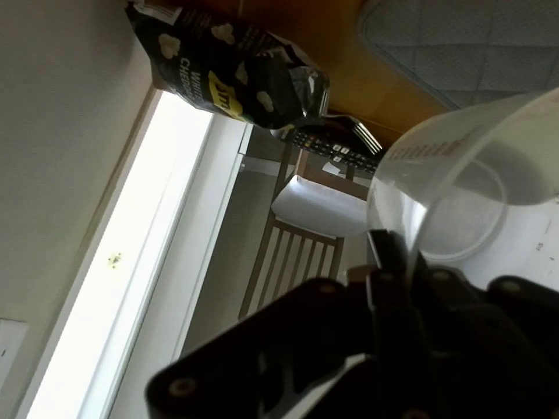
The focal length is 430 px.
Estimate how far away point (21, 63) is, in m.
0.286
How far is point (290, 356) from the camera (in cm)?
10.1
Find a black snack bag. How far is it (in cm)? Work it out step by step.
Location: (244, 76)
Opposite edges: (139, 40), (327, 96)
Apparent size = sqrt((327 - 139)^2 + (96 - 40)^2) = 196 px
Real size: about 16.5 cm
Depth = focal length * real size / apparent size = 430 * 16.5 / 196 = 36.2 cm
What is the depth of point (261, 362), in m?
0.094
